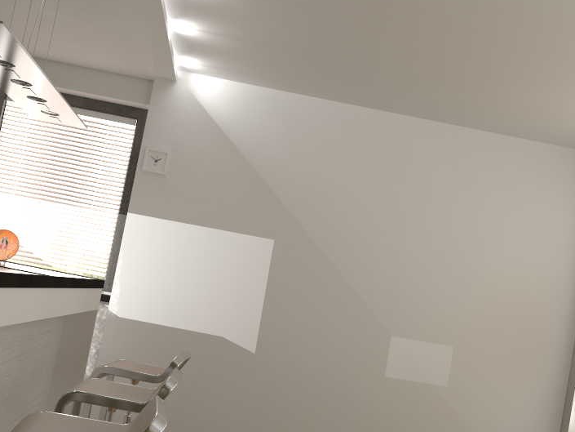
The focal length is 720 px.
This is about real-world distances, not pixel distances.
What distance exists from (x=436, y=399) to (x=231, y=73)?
2801 millimetres

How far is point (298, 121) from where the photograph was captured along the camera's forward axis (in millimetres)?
5431

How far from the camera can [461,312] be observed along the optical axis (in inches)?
213

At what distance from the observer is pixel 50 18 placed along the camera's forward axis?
4458 mm

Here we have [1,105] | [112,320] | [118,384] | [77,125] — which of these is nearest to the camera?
[118,384]

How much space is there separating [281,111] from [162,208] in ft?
3.74

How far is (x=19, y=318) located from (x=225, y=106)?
2969 millimetres

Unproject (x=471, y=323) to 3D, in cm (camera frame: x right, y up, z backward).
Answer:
(135, -80, -541)

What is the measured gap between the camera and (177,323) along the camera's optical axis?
5193 millimetres

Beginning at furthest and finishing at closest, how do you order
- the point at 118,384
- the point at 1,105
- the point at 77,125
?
the point at 1,105, the point at 77,125, the point at 118,384

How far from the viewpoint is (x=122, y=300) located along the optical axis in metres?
5.17

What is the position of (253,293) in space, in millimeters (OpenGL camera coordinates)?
(-251, -567, -5269)

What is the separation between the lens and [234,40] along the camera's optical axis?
455 cm

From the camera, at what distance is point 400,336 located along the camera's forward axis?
17.5 feet

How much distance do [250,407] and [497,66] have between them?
282 centimetres

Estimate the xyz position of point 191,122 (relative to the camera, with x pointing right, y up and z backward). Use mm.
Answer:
(-713, 693, -5349)

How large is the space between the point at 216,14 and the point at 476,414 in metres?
3.37

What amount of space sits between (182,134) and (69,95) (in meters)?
0.99

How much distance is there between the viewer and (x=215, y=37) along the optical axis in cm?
456

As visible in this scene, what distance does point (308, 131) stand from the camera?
5.43 meters

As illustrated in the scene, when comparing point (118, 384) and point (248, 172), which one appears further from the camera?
point (248, 172)

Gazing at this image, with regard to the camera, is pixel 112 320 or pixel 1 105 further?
pixel 1 105

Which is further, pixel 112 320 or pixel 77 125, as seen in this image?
pixel 112 320
